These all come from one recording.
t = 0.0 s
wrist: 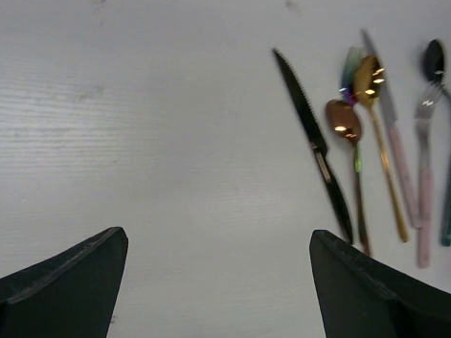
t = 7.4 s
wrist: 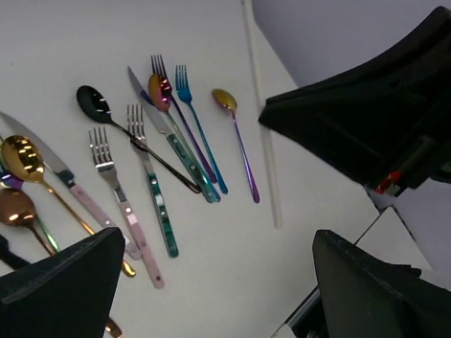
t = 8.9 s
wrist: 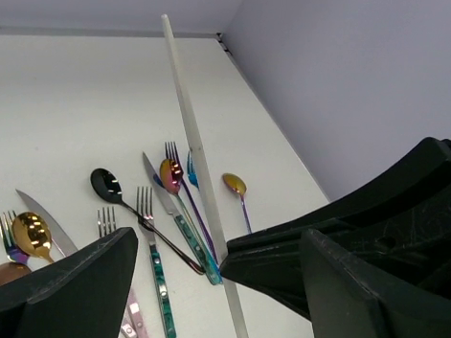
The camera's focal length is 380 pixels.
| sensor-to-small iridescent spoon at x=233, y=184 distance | 63.4 centimetres |
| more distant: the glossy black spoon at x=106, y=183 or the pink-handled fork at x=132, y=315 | the glossy black spoon |
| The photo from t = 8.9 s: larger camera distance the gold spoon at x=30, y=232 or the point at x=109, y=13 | the point at x=109, y=13 |
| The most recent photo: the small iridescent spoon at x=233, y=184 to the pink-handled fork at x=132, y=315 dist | 27.5 centimetres |
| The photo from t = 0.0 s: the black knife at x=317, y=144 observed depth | 38.5 centimetres |
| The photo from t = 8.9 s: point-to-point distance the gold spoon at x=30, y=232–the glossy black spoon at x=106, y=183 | 12.0 centimetres |
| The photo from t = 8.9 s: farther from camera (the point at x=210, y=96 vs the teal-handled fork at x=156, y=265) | the point at x=210, y=96 |
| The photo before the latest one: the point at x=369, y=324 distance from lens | 8.7 centimetres |
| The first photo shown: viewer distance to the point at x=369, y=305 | 8.5 centimetres |
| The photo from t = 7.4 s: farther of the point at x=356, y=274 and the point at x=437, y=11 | the point at x=437, y=11 |
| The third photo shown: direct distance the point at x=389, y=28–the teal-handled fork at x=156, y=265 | 55.6 centimetres |
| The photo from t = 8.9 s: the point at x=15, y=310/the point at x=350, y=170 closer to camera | the point at x=15, y=310 |
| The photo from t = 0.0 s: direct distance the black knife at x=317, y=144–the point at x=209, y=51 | 14.2 centimetres |
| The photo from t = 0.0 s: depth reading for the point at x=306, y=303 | 35.6 centimetres |
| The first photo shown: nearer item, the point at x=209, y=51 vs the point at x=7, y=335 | the point at x=7, y=335 |
